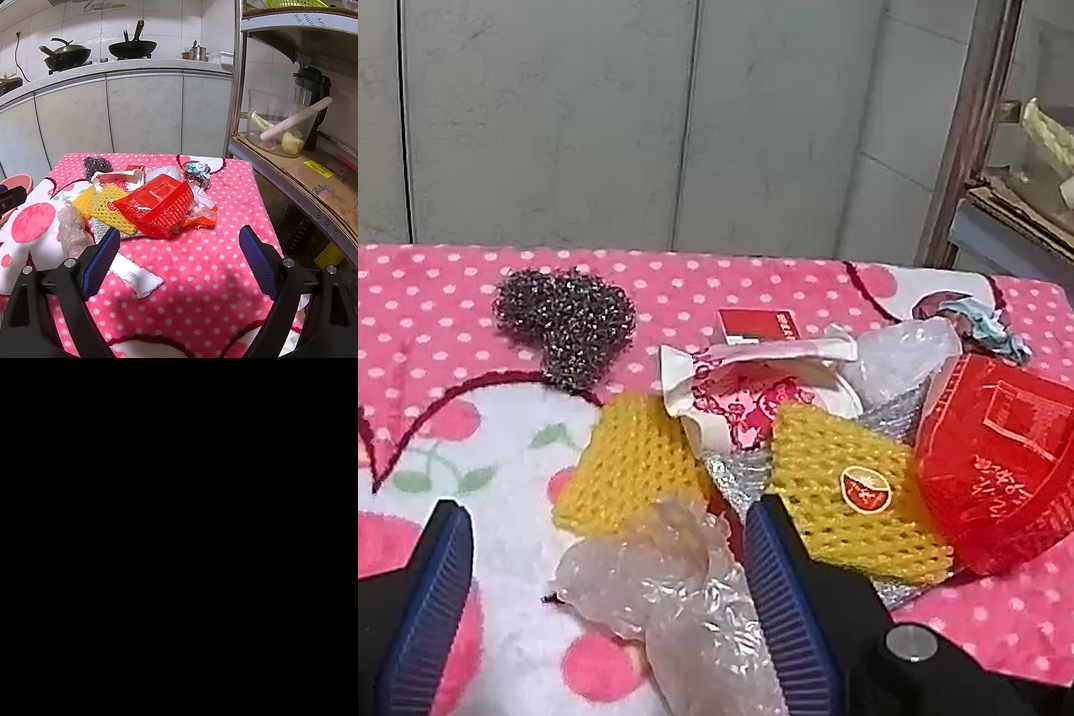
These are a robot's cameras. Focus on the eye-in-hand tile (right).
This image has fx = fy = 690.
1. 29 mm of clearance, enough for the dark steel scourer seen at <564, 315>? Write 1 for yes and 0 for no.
0
